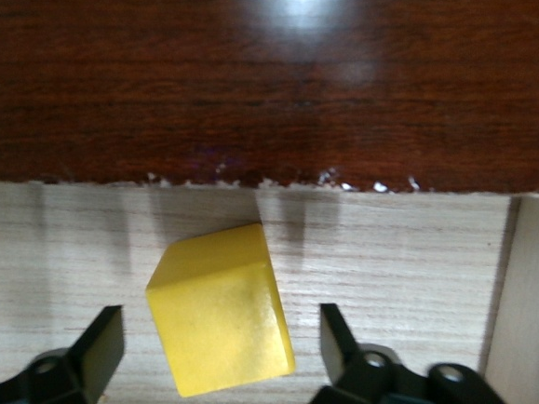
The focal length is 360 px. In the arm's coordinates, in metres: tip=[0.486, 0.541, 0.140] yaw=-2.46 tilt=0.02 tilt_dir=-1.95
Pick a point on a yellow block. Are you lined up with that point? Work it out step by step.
Yellow block: pixel (221, 307)
Where the gripper would land: (221, 313)
Offset right in the picture ≈ 0.001 m
Offset up in the picture ≈ 0.016 m
Picture right, in the arm's axes = (cos(yaw), sin(yaw)) = (cos(-2.46), sin(-2.46)) = (-0.777, -0.630)
Picture up, in the arm's axes = (-sin(yaw), cos(yaw)) = (0.630, -0.777)
Move = offset right · picture right + offset up · picture up = 0.001 · (-0.777, -0.630) + 0.016 · (0.630, -0.777) = (0.009, -0.013) m
Goal = tip + move = (0.486, 0.541) + (0.009, -0.013) = (0.495, 0.528) m
Length of the move = √(0.009² + (-0.013)²) = 0.016 m
Lined up (within 0.02 m)? 0.016 < 0.02, so yes
